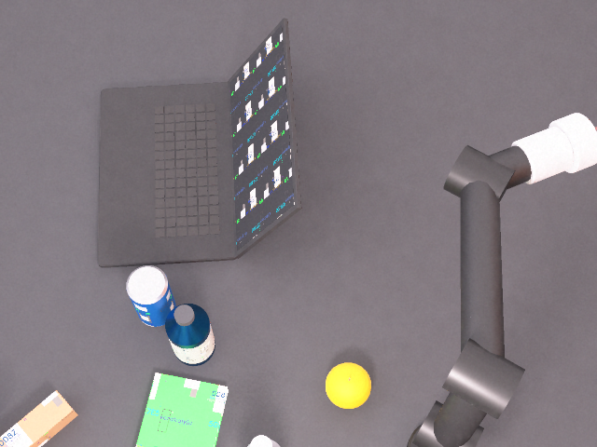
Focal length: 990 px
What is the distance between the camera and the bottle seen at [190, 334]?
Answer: about 1.52 meters
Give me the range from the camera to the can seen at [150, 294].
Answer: about 1.56 meters
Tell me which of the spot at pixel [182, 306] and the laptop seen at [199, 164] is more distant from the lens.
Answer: the laptop seen at [199, 164]
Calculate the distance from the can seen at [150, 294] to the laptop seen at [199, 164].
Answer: about 0.31 meters
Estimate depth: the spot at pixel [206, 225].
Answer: about 1.72 meters
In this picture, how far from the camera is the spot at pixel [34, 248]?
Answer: about 1.72 meters
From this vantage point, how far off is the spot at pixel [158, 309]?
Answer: about 1.59 meters
